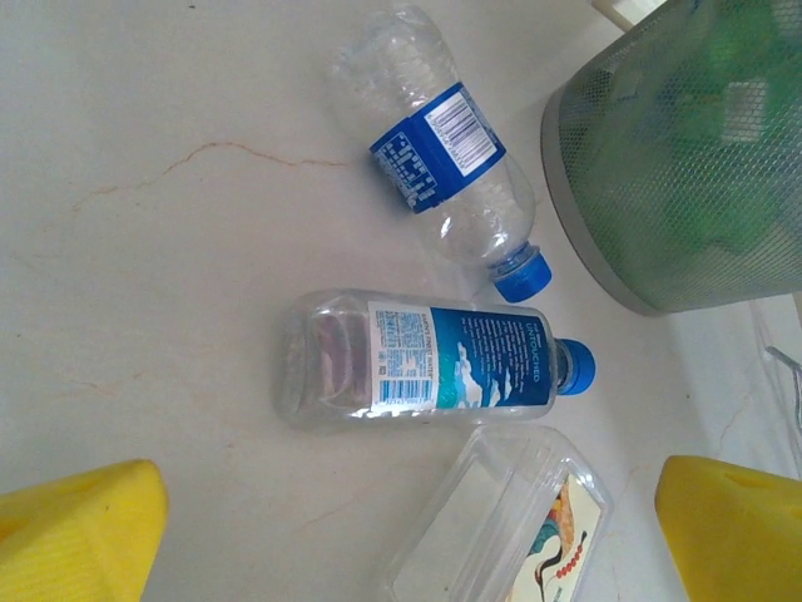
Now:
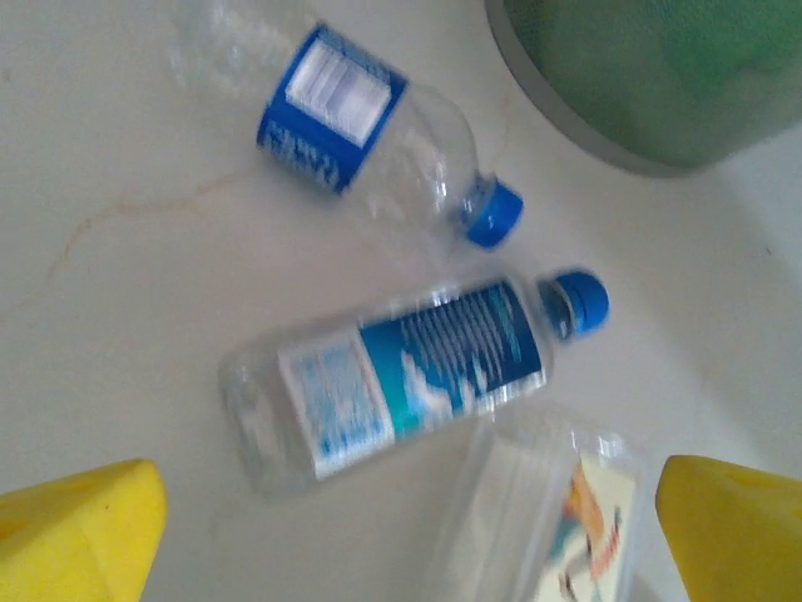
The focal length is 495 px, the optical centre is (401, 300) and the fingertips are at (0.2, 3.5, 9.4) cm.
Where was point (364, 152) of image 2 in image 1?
[464, 183]
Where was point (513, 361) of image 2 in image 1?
[532, 380]
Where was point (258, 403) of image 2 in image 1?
[334, 333]
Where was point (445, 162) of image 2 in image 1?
[512, 219]
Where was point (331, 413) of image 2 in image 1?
[398, 363]
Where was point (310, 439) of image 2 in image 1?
[375, 377]
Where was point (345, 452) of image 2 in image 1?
[398, 400]
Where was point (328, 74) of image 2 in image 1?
[459, 119]
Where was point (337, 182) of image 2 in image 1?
[424, 200]
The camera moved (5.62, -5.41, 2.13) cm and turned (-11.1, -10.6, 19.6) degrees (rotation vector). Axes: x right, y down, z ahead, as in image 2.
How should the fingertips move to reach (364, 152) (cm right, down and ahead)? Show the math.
Same point in image 1: (464, 183)
Lens distortion: small
Corrected for the turn = (464, 183) rotated by (11.1, 10.6, -19.6) degrees = (501, 38)
Shift in x = 501 − 364 = 137 px
Pixels from centre = 501 − 401 = 100 px
Depth = (focal length × move right − pixels from centre × move ahead) ÷ shift = (495 × 5.62 − 100 × 2.13) ÷ 137 = (2781.9 − 213) ÷ 137 = 2568.9 ÷ 137 = 18.8 cm
Right of the camera = (x − centre x) × depth ÷ focal length = (364 − 401) × 18.8 ÷ 495 = -1.4 cm
Down from the camera = (y − centre y) × depth ÷ focal length = (152 − 300) × 18.8 ÷ 495 = -5.6 cm
From the fingertips = (right, down, depth) − fingertips = (-1.4, -5.6, 18.8) − (0.2, 3.5, 9.4) = (-1.6, -9.1, 9.4) cm
Would closing now pinch that exact spot? no
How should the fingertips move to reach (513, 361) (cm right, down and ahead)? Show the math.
Same point in image 1: (532, 380)
Lens distortion: small
Corrected for the turn = (532, 380) rotated by (11.1, 10.6, -19.6) degrees = (638, 219)
Shift in y = 219 − 361 = -142 px
Pixels from centre = 219 − 300 = -81 px
Depth = (focal length × move down − pixels from centre × move ahead) ÷ shift = (495 × (-5.41) − (-81) × 2.13) ÷ (-142) = (-2677.95 − (-172.53)) ÷ (-142) = -2505.42 ÷ (-142) = 17.6 cm
Right of the camera = (x − centre x) × depth ÷ focal length = (513 − 401) × 17.6 ÷ 495 = 4.0 cm
Down from the camera = (y − centre y) × depth ÷ focal length = (361 − 300) × 17.6 ÷ 495 = 2.2 cm
From the fingertips = (right, down, depth) − fingertips = (4.0, 2.2, 17.6) − (0.2, 3.5, 9.4) = (3.8, -1.3, 8.2) cm
Would closing now pinch that exact spot? no
